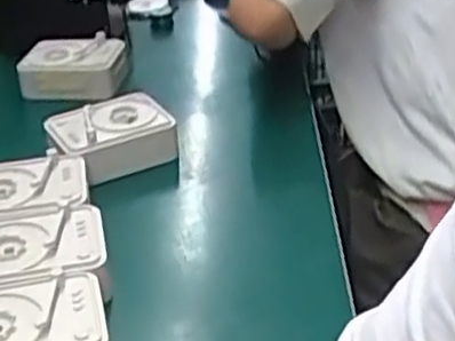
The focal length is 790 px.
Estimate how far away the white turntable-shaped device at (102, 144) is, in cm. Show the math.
Edges: (60, 151), (173, 116)
Physical size ≈ 12.8 cm
Apparent size = √((173 - 60)² + (151 - 116)²) = 118 px
Distance from the camera = focal length × physical size / apparent size = 790 × 12.8 / 118 = 85.7 cm
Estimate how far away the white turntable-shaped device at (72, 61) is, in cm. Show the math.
Edges: (17, 77), (129, 60)
Physical size ≈ 14.7 cm
Apparent size = √((129 - 17)² + (77 - 60)²) = 113 px
Distance from the camera = focal length × physical size / apparent size = 790 × 14.7 / 113 = 102.8 cm
